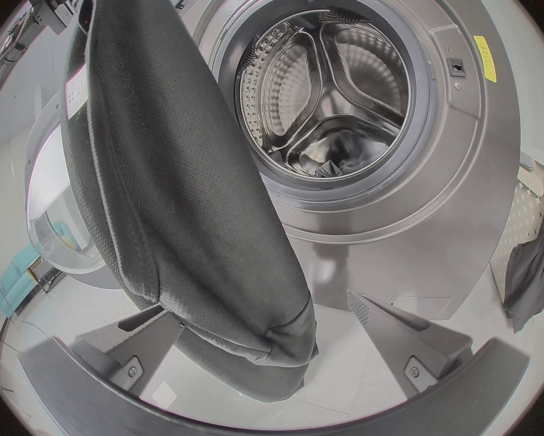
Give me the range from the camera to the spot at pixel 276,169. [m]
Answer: About 0.323 m.
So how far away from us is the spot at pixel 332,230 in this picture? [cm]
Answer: Looks like 25.8 cm.
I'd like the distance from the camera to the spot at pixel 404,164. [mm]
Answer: About 153 mm.
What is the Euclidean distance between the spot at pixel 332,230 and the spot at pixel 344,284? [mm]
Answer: They're about 132 mm apart.
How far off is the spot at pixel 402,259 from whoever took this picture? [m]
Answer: Roughly 0.209 m from the viewpoint.
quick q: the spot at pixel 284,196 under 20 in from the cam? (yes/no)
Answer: Yes
